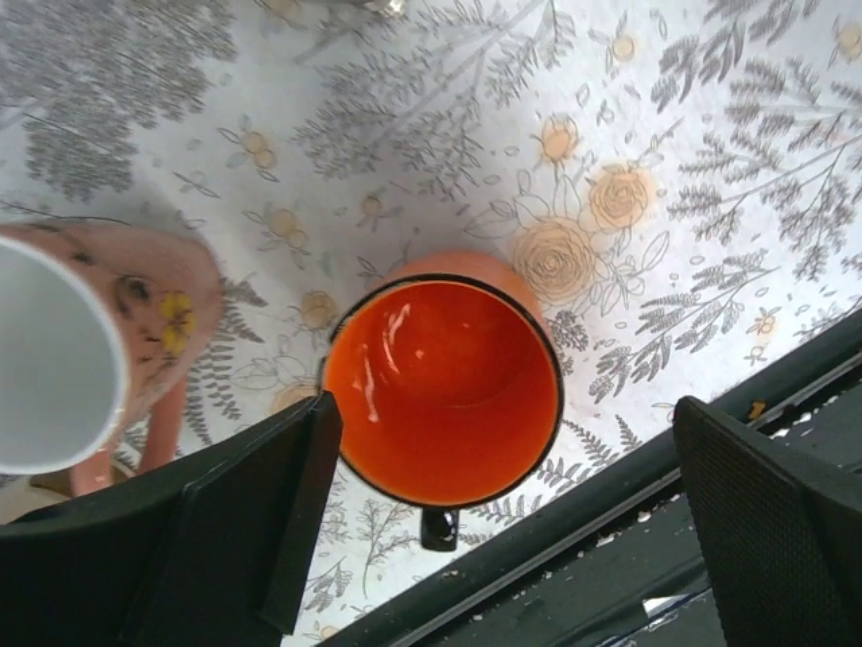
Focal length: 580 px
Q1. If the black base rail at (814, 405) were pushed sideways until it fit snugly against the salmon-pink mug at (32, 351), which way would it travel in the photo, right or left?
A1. left

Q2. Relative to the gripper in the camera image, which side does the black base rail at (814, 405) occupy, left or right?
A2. right

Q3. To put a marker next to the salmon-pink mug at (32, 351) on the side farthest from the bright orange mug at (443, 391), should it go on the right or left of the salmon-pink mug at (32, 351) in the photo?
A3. left

